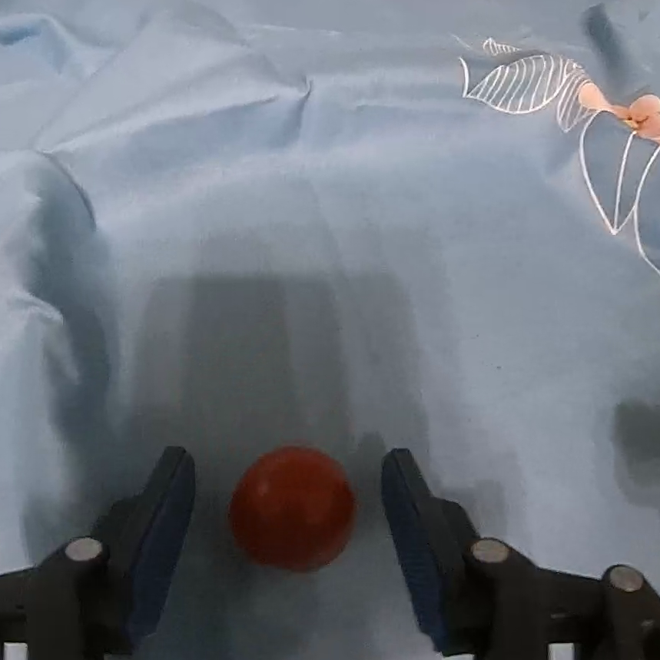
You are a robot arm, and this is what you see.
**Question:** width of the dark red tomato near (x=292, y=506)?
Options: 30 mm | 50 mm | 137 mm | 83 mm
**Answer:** 30 mm

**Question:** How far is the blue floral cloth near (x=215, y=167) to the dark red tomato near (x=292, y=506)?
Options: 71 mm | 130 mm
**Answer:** 130 mm

